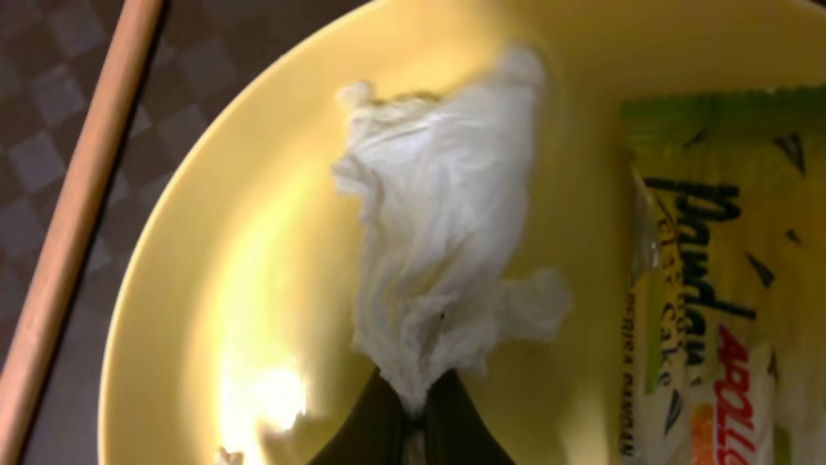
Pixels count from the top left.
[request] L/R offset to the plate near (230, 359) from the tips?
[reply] 0.040 m left or so.
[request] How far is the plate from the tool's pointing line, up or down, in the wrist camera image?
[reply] 0.006 m up in the wrist view.
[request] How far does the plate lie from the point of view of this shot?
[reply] 0.093 m or so.
